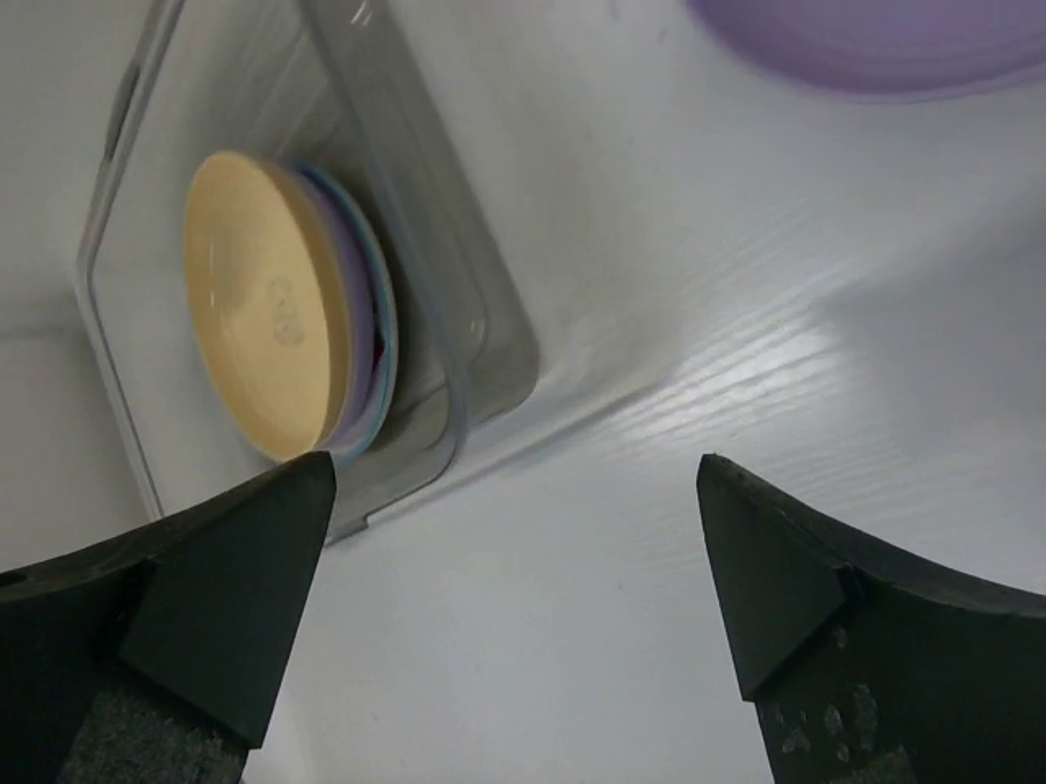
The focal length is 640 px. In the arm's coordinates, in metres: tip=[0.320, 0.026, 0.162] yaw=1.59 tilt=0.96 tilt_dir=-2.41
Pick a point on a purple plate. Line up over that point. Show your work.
Purple plate: at (870, 49)
Going straight down, the gripper lands at: (774, 384)
Error right in the image ~ 0.026 m
Error up in the image ~ 0.116 m
Image right, in the arm's axes = (cos(yaw), sin(yaw)) = (cos(1.59), sin(1.59)) = (-0.019, 1.000)
Image up, in the arm's axes = (-sin(yaw), cos(yaw)) = (-1.000, -0.019)
Move = error right * image right + error up * image up = 0.026 * (-0.019, 1.000) + 0.116 * (-1.000, -0.019) = (-0.116, 0.024) m
Target = tip + move = (0.320, 0.026) + (-0.116, 0.024) = (0.204, 0.050) m
Length of the move = sqrt((-0.116)**2 + 0.024**2) = 0.118 m
Lined up before the move (within 0.02 m)? 0.118 >= 0.02, so no
